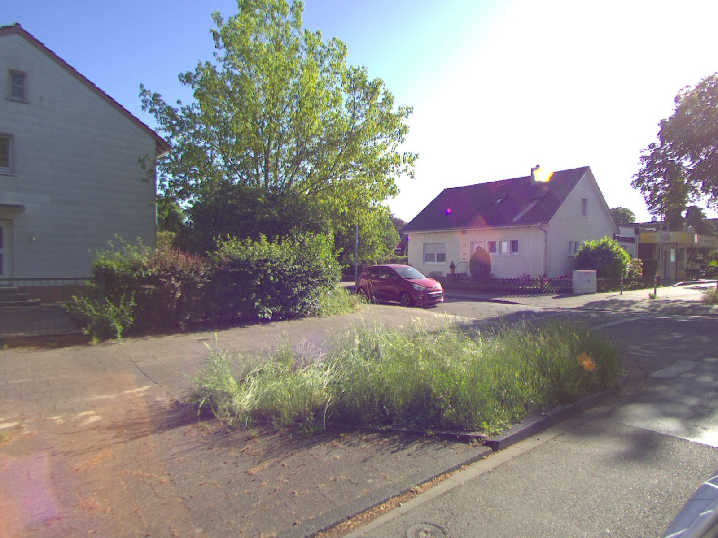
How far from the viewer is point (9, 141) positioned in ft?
47.5

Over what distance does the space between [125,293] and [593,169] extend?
87.6 feet

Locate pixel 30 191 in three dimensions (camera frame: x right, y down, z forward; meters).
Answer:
(-10.81, -2.45, 14.73)

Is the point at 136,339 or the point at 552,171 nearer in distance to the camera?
the point at 136,339

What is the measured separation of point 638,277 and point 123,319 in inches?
995

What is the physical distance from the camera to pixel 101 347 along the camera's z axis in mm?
7305

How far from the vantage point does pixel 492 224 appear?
85.5 ft

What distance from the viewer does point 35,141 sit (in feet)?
48.6

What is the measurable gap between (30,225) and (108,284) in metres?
9.21

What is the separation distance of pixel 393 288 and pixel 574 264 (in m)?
14.4

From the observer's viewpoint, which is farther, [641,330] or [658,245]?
[658,245]

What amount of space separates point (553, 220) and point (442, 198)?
10739mm

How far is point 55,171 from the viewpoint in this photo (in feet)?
49.7

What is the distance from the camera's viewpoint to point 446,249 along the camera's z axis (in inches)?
1171

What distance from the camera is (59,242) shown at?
1524 cm

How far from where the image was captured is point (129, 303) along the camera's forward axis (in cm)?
875

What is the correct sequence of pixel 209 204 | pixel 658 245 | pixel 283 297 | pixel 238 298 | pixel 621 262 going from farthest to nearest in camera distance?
pixel 658 245
pixel 621 262
pixel 209 204
pixel 283 297
pixel 238 298

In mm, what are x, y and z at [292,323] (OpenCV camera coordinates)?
(-1487, 1168, 10030)

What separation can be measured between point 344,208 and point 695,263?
39.0 metres

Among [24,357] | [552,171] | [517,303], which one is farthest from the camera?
[552,171]

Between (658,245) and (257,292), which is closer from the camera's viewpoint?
(257,292)

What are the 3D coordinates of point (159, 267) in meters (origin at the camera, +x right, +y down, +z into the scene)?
(-3.87, -0.03, 8.64)

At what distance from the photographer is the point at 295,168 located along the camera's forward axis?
15236 millimetres
